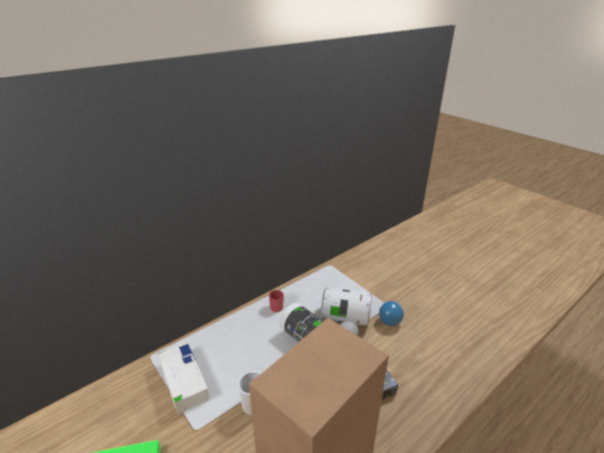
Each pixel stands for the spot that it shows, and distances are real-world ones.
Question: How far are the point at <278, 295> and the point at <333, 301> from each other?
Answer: Approximately 14.8 centimetres.

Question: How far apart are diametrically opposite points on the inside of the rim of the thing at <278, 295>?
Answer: Approximately 3.4 centimetres.

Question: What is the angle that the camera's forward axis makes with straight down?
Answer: Approximately 58°.

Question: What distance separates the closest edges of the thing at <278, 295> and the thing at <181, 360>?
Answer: Approximately 20.8 centimetres.

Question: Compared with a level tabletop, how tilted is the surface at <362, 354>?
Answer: Approximately 0°.

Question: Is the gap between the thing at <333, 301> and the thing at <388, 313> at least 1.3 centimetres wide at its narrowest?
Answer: Yes.

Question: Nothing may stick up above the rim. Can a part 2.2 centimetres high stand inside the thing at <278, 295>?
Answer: Yes.

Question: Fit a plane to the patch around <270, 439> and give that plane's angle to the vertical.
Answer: Approximately 0°.

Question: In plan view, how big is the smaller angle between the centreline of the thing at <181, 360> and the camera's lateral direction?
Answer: Approximately 60°.

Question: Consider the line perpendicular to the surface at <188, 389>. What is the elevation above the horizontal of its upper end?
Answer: Approximately 90°.

